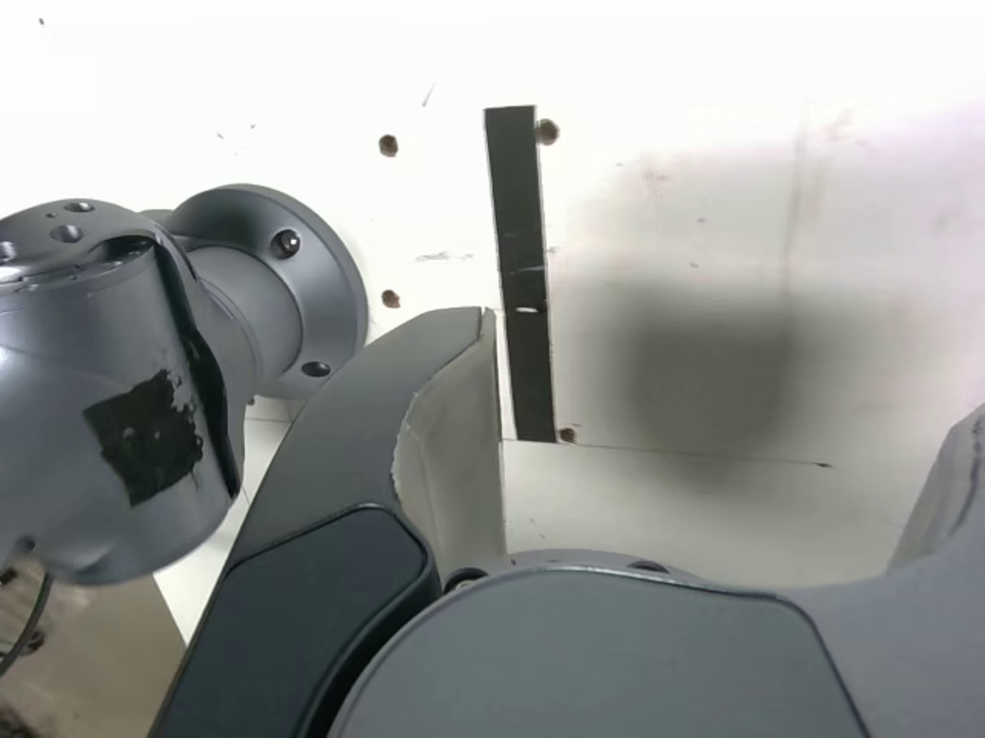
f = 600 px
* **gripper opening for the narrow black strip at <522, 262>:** 2 centimetres
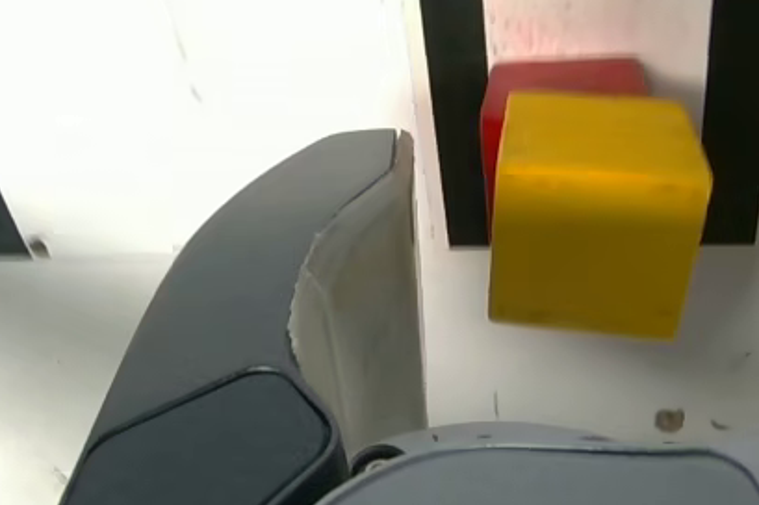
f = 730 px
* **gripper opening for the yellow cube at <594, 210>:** 4 centimetres
